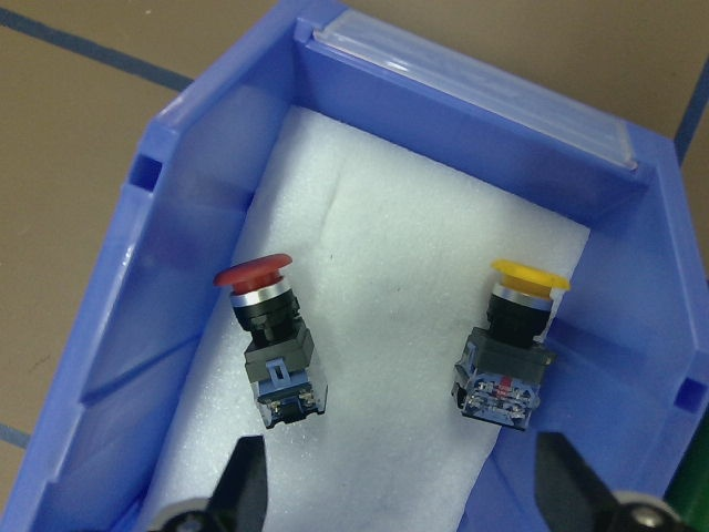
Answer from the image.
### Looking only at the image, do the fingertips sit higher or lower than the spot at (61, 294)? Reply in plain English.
The fingertips are lower in the image.

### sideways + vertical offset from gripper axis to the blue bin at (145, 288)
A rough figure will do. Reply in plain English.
To line the gripper up with the blue bin at (145, 288) in its own frame, it should move 9 centimetres to the left and 5 centimetres up.

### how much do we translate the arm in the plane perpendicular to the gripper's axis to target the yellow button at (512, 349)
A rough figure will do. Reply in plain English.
The sideways and vertical offset from the gripper's axis to the yellow button at (512, 349) is 6 centimetres to the right and 1 centimetre up.

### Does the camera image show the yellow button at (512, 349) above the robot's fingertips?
Yes.

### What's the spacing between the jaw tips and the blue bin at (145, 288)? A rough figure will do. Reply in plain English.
The blue bin at (145, 288) sits 11 centimetres from the gripper's fingertips.

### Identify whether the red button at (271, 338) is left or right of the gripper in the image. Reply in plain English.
To grasp the red button at (271, 338), the jaws have to slide left.

